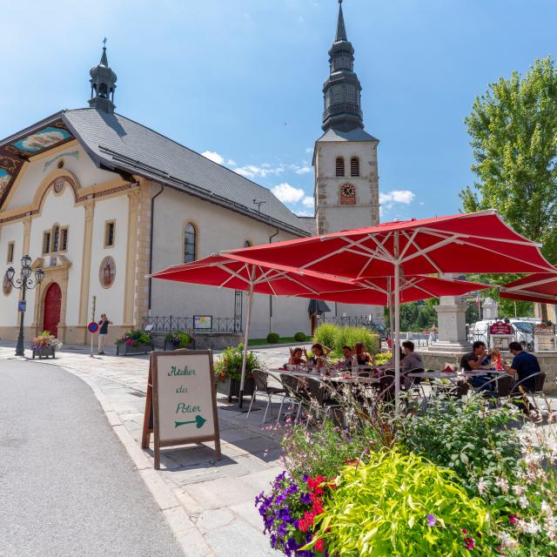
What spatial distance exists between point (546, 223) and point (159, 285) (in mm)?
16715

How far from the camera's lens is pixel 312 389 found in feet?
19.4

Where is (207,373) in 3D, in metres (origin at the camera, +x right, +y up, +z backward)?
(-0.90, -1.21, -5.26)

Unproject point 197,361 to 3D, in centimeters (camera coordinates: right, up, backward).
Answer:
(-103, -105, -523)

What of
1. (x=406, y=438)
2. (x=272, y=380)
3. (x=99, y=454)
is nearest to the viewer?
(x=406, y=438)

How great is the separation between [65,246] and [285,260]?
856 inches

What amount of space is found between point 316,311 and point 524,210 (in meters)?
20.6

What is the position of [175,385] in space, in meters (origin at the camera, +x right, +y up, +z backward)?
(-1.24, -1.29, -4.96)

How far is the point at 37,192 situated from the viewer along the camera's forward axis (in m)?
25.6

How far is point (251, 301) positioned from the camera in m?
8.30

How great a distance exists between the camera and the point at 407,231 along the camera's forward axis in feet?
15.2

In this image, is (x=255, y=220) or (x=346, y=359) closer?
(x=346, y=359)

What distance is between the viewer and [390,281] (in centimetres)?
796

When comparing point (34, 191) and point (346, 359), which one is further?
point (34, 191)

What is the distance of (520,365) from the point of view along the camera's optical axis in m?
6.59

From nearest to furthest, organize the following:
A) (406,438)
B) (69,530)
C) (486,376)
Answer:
(406,438)
(69,530)
(486,376)

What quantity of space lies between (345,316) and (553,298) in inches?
1051

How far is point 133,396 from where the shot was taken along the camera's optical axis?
8508 mm

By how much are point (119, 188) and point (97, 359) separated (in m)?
9.51

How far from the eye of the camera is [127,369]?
12812mm

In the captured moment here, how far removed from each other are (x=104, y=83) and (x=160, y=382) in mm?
29134

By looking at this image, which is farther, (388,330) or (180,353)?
(388,330)

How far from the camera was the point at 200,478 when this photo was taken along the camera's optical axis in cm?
426
